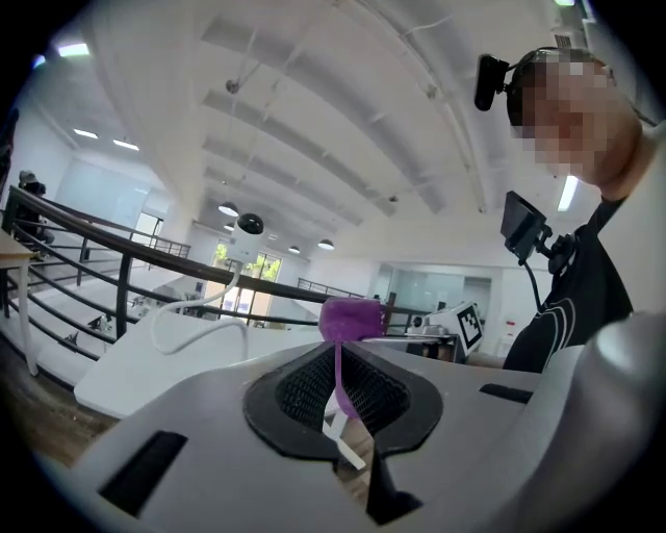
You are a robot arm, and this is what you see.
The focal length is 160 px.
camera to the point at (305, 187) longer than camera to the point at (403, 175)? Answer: yes
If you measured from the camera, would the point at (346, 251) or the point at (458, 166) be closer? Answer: the point at (458, 166)
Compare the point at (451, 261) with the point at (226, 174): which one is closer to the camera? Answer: the point at (451, 261)
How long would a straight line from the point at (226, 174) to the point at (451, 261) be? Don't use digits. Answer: twenty-four feet
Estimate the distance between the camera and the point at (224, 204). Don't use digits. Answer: eleven feet
